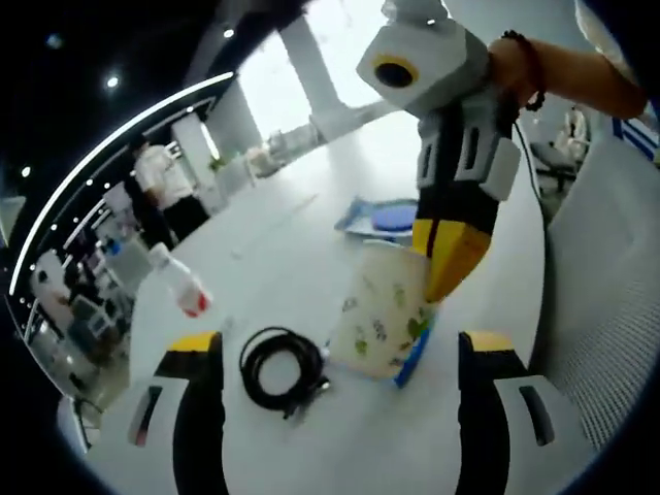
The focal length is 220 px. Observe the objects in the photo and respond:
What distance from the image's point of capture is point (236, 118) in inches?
155.73

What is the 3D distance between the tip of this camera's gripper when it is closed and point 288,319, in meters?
0.19

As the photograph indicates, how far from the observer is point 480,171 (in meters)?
0.09

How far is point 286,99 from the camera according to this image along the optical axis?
9.790 feet

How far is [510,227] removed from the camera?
0.26 meters

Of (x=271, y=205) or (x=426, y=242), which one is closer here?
(x=426, y=242)

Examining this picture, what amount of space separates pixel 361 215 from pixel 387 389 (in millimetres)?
321

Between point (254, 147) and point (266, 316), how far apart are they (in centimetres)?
346.8

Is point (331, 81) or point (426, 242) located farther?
point (331, 81)

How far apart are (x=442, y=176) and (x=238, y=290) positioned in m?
0.39

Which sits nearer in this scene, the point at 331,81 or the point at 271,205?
the point at 271,205

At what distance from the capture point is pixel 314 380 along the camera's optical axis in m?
0.19

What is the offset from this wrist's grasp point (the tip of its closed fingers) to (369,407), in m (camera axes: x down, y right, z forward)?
(0.104, 0.031, 0.037)

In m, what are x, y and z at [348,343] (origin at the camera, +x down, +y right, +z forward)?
(0.061, 0.006, 0.123)

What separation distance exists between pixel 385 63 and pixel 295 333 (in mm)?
274

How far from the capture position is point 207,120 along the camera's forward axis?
184.60 inches

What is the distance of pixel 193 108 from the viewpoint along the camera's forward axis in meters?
3.56

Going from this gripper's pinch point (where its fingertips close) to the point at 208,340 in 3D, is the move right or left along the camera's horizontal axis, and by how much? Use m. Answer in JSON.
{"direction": "left", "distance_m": 0.060}

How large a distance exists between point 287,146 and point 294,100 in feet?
3.67

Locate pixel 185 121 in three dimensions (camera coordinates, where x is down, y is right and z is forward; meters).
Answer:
(-2.944, -3.721, 3.705)

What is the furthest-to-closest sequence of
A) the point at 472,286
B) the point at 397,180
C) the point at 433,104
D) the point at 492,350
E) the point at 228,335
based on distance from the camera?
the point at 397,180
the point at 228,335
the point at 472,286
the point at 433,104
the point at 492,350

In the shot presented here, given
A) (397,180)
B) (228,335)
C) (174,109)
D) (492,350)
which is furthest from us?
(174,109)

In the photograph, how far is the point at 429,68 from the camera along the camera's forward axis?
0.272ft

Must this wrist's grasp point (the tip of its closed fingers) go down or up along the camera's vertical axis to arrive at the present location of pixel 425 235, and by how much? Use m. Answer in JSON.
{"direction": "up", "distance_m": 0.055}

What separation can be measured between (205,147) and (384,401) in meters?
5.82

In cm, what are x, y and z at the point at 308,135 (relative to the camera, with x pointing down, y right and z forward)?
(-135.0, -37.8, 250.9)

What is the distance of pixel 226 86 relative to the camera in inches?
136.37
